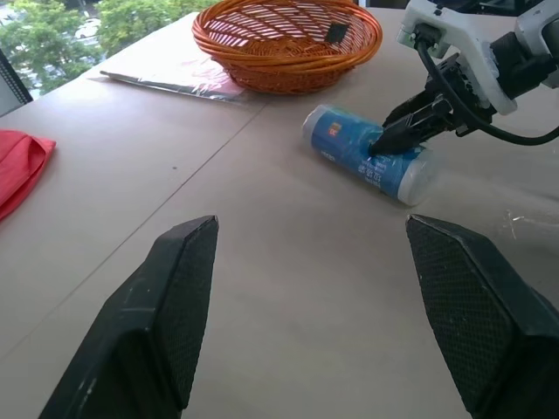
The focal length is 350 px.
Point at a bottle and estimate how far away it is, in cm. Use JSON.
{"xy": [338, 134], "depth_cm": 34.5}
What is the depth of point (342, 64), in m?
0.425
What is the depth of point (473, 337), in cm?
6.7
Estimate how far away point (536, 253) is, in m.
0.274
